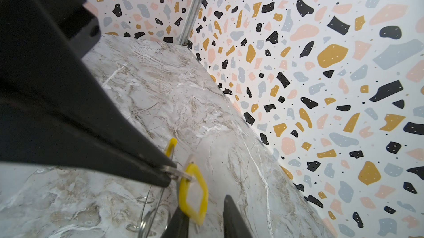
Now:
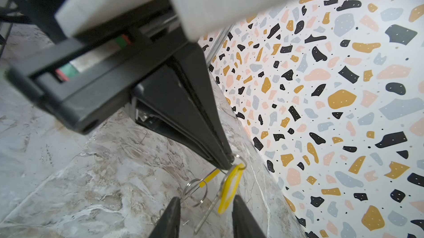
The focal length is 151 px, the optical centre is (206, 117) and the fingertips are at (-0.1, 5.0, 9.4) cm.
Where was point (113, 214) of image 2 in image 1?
[90, 230]
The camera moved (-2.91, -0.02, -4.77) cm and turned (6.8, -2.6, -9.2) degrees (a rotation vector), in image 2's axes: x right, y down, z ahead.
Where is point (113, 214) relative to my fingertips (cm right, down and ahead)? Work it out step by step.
In image 1: (90, 230)
Lens distortion: small
Corrected for the turn = (90, 230) rotated by (-6.8, 2.6, 9.2) degrees = (72, 234)
Shift in x = 72 - 113 = -41 px
Pixels from centre = 72 - 206 = -134 px
Depth = (focal length × move right - pixels from centre × move ahead) / shift = (151 × (-2.91) - (-134) × (-4.77)) / (-41) = (-439.41 - 639.18) / (-41) = -1078.59 / (-41) = 26.3 cm
Right of the camera ≈ -16.2 cm
Down from the camera ≈ 15.8 cm
Offset = (right, down, depth) - fingertips = (-16.2, 15.8, 26.3) - (-0.1, 5.0, 9.4) = (-16.1, 10.8, 16.9) cm
Is that point where the fingertips would close? no
